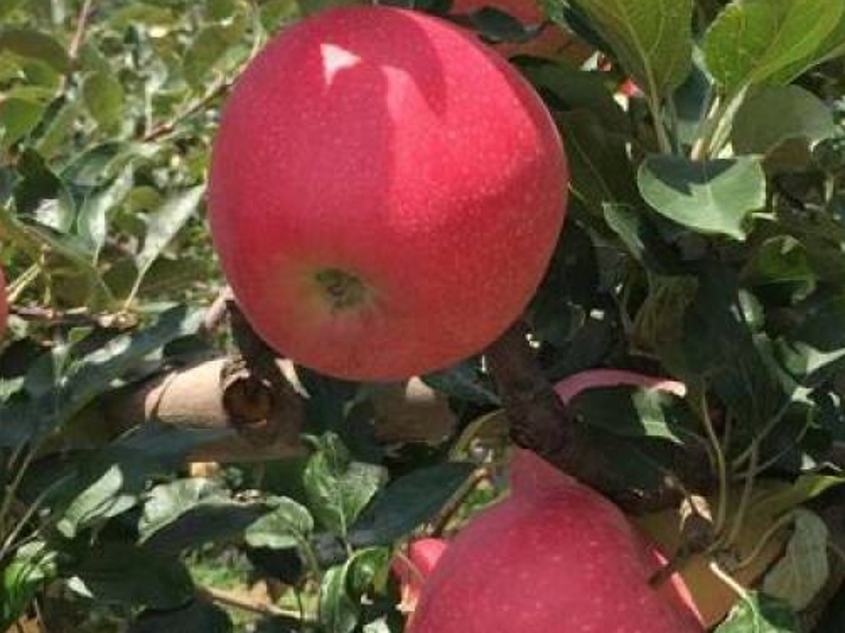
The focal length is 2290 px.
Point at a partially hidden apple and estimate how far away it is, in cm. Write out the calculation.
Position in the image: (385, 194)
Edges: (378, 5), (388, 380)
Apparent span = √((388 - 378)² + (380 - 5)²) = 375 px
Real span ≈ 8.7 cm
Depth = focal length × real span / apparent span = 2290 × 8.7 / 375 = 53.1 cm
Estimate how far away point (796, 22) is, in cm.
54.5
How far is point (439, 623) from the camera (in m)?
0.609
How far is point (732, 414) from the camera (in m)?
0.601
